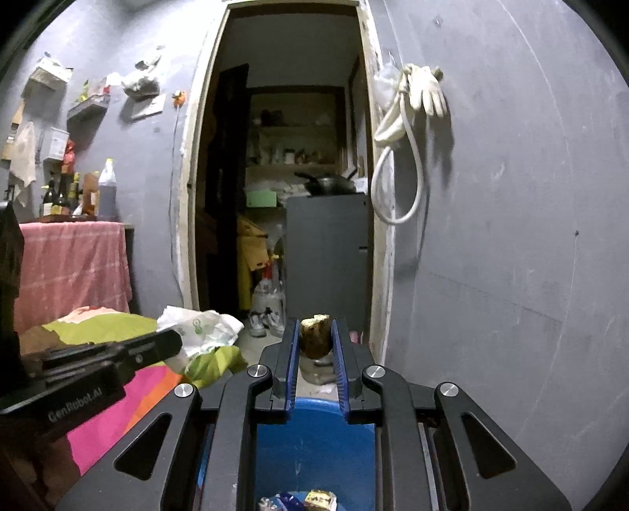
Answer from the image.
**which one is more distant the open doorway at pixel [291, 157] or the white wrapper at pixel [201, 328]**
open doorway

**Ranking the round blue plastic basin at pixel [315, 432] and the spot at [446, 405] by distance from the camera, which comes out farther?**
round blue plastic basin at pixel [315, 432]

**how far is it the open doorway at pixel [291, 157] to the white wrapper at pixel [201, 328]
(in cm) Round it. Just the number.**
206

